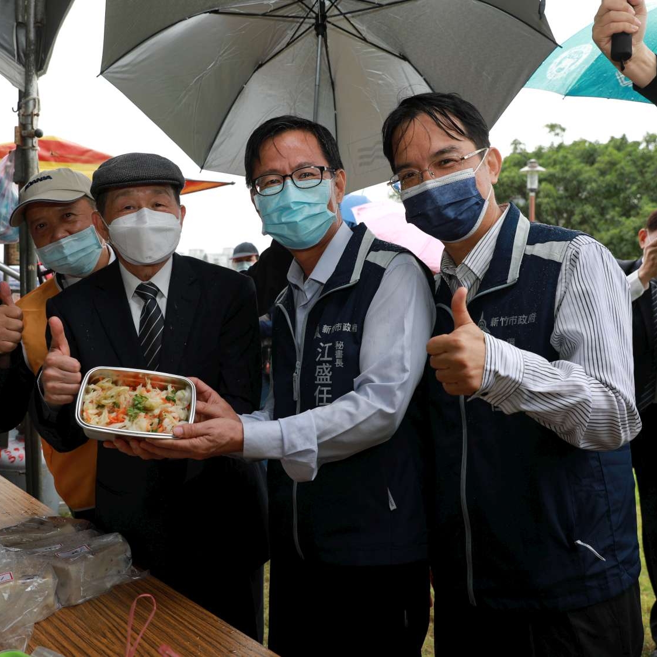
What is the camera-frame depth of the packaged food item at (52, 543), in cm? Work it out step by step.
Edges: (8, 548), (97, 532)
Physical size across the view ≈ 27.8 cm
Apparent size = √((97 − 8)² + (548 − 532)²) = 90 px
Focal length ≈ 640 px
Distance = focal length × physical size ÷ apparent size = 640 × 27.8 ÷ 90 = 197.7 cm
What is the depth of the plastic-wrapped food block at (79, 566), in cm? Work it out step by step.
Edges: (56, 582), (130, 550)
Physical size across the view ≈ 23.3 cm
Apparent size = √((130 − 56)² + (582 − 550)²) = 81 px
Distance = focal length × physical size ÷ apparent size = 640 × 23.3 ÷ 81 = 184.1 cm
